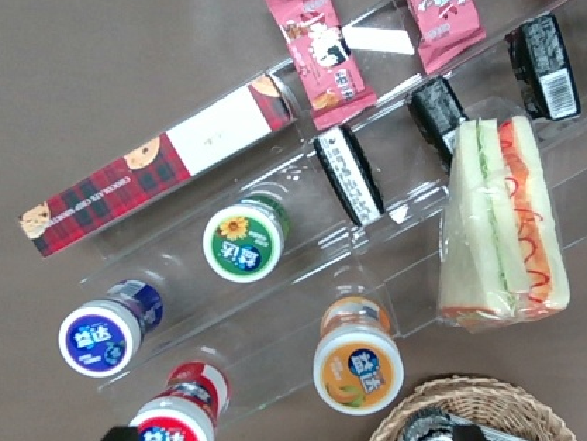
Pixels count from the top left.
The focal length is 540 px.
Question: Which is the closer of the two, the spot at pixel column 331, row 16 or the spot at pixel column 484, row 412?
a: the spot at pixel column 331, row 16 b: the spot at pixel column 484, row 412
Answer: a

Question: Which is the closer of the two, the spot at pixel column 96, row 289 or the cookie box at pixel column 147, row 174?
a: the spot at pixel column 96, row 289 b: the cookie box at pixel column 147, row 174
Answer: b

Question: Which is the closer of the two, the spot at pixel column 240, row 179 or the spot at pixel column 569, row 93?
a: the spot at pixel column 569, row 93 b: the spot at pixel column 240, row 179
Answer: a

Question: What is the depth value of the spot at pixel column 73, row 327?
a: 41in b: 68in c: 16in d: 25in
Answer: c

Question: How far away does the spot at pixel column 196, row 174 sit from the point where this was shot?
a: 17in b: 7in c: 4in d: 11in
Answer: a

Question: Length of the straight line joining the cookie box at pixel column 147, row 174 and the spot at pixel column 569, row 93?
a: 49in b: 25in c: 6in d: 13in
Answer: d

